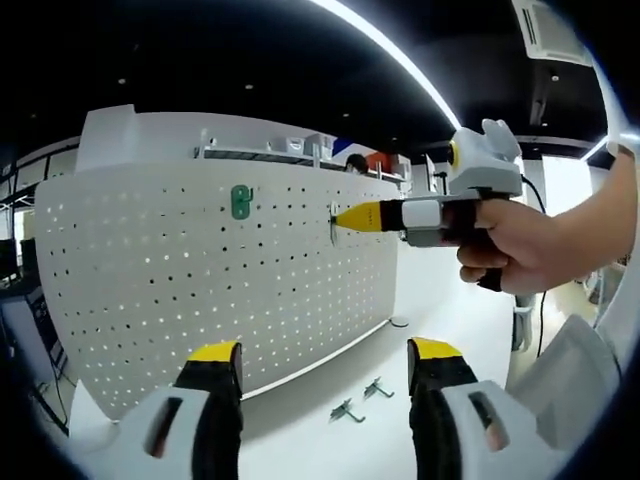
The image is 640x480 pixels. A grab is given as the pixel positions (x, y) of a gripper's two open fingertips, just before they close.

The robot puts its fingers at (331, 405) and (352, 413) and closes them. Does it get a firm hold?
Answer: Yes

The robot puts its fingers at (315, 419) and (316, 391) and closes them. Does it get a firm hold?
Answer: No

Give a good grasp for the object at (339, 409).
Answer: [[327, 408], [356, 408]]

